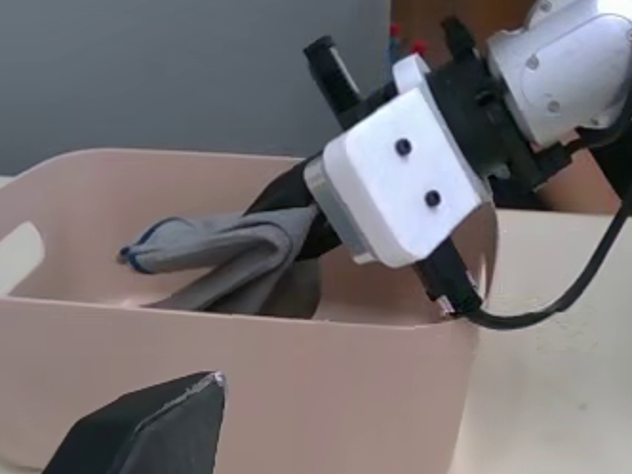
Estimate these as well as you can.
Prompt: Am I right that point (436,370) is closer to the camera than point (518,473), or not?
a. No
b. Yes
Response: b

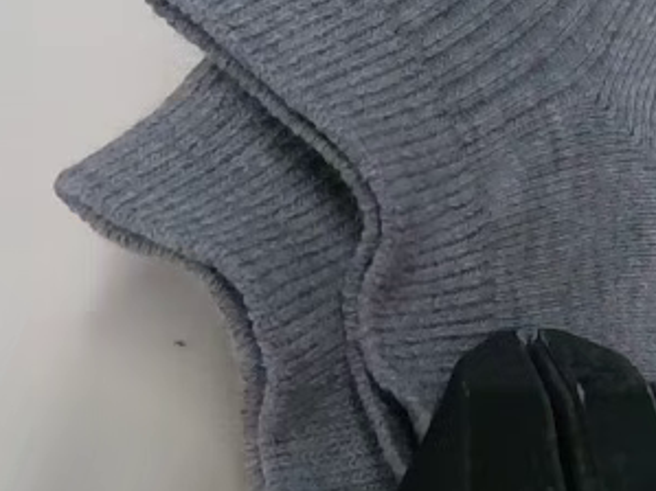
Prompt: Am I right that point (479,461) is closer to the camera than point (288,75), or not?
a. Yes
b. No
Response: a

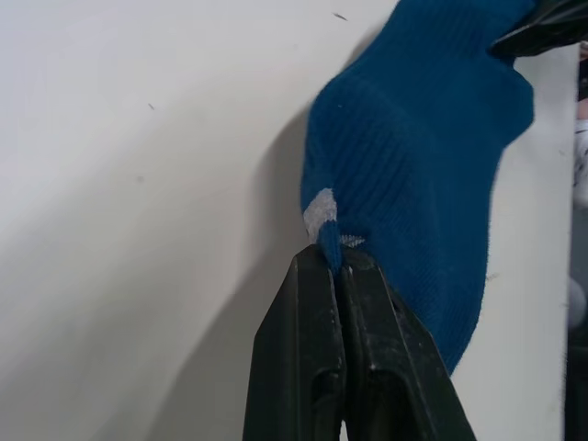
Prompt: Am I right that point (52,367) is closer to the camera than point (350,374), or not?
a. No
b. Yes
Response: a

